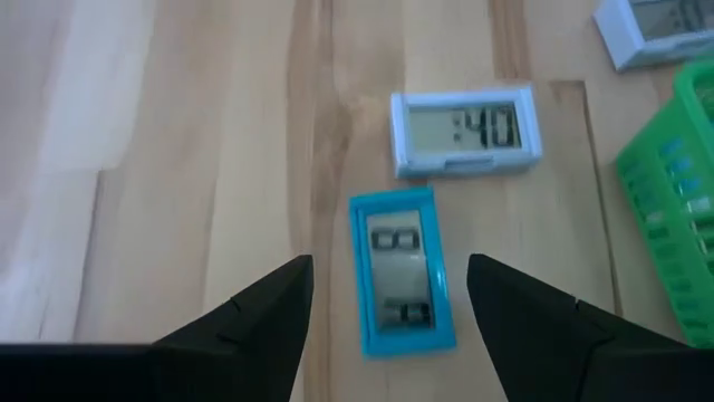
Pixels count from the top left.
how wide would u say the white clock seen at (465, 131) is
Answer in centimeters.
Answer:
~3.6 cm
Give me the longest visible dimension of the white clock seen at (465, 131). Answer in centimeters.
Answer:
~6.2 cm
How far is the teal clock seen at (402, 271) away from the white clock seen at (465, 131) in centimeters?
Answer:
~6.6 cm
